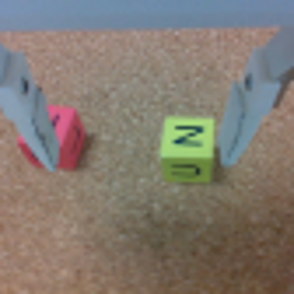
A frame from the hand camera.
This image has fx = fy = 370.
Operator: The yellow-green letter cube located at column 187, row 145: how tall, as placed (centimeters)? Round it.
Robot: 3 centimeters.
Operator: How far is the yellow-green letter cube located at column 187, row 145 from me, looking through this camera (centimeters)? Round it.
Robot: 25 centimeters.
